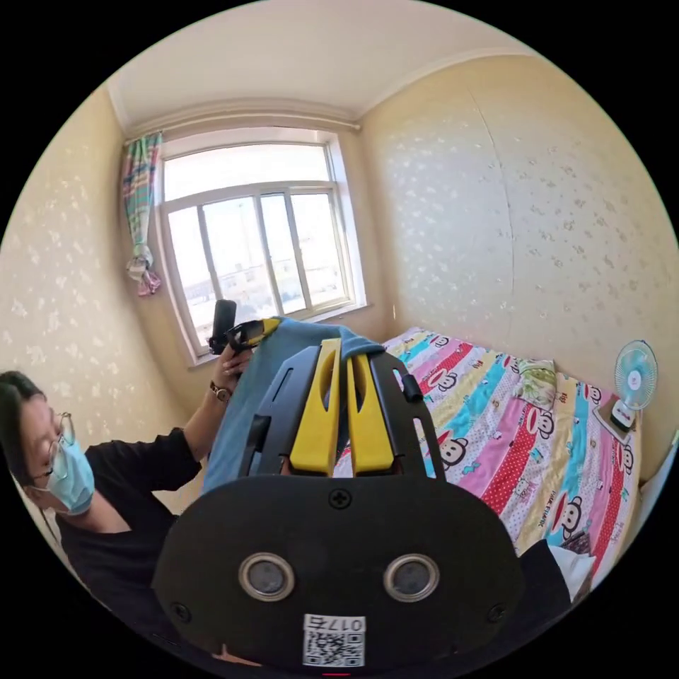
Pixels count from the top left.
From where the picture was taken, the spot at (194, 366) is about 132 centimeters away.
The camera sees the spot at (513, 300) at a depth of 97 centimeters.
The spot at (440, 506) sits 4 centimeters from the camera.
